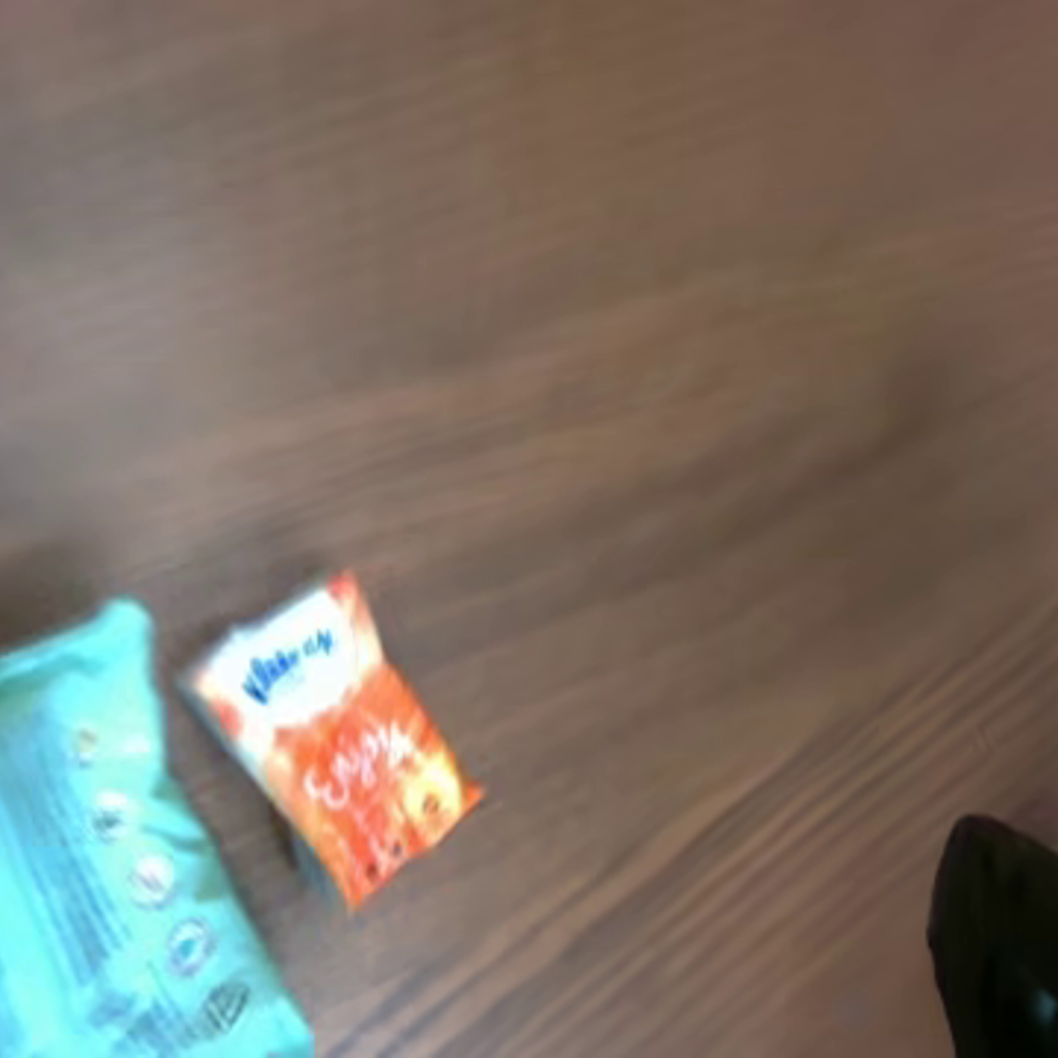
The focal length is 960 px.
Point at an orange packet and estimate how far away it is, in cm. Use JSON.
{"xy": [301, 692], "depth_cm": 23.4}
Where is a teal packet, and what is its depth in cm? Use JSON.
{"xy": [92, 953], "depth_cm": 21.3}
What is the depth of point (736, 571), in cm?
32.7
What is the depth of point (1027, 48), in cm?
39.8
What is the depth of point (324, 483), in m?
0.271
